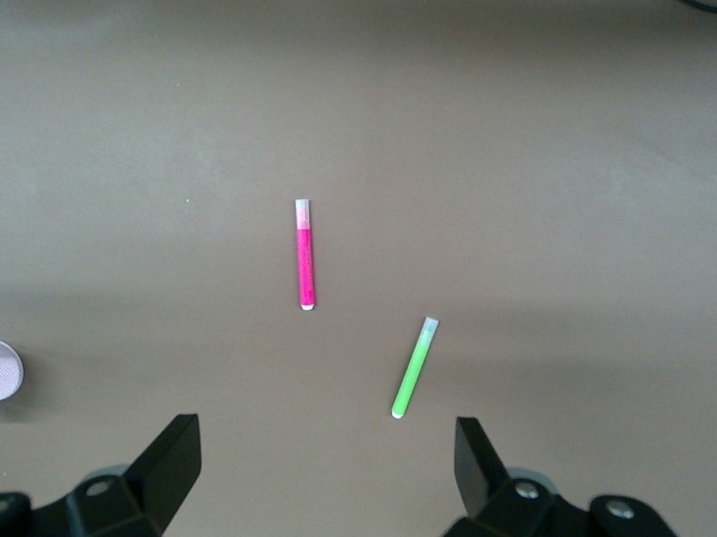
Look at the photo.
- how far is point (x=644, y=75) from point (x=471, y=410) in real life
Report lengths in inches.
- roughly 17.4 inches
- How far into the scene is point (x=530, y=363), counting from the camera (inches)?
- roughly 20.9 inches
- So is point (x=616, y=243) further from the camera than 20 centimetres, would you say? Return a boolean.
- true
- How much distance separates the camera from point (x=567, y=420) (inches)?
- roughly 21.2 inches
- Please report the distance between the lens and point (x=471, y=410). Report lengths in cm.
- roughly 54.0 centimetres
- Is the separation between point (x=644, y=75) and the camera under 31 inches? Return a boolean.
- true
